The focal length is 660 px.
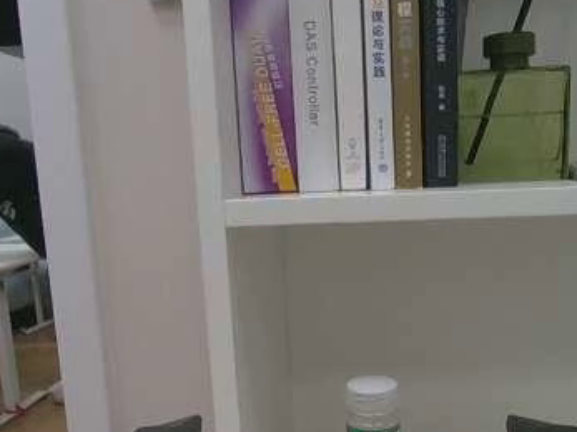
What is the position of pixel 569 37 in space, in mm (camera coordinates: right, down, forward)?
(270, -171, 630)

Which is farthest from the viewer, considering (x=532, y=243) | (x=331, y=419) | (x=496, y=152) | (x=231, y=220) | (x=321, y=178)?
(x=331, y=419)

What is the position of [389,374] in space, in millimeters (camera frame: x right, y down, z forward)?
(108, 169, 680)

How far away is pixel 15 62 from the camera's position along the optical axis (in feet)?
17.63

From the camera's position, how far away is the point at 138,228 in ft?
2.36

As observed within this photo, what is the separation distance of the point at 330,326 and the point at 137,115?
0.987 feet

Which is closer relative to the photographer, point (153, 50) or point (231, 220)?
point (231, 220)

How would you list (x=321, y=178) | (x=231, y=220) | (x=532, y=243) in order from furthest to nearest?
(x=532, y=243) > (x=321, y=178) > (x=231, y=220)

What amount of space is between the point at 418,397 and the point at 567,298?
0.19 meters

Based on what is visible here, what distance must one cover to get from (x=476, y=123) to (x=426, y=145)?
0.257ft

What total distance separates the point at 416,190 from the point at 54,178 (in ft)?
1.42

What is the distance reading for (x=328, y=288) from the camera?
26.95 inches

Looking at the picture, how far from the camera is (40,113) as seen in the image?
0.71 meters

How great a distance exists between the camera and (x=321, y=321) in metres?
0.69

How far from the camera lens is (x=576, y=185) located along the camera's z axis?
434 mm

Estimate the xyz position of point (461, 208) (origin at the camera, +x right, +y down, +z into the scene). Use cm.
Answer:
(11.3, -0.5, 42.3)

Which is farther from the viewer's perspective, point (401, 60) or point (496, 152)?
point (496, 152)

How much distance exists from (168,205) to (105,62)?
0.16m

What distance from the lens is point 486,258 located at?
65.8 centimetres

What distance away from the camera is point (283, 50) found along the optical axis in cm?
49.1

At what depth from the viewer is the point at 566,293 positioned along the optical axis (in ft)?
2.13

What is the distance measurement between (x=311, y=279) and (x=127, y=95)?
0.27 m
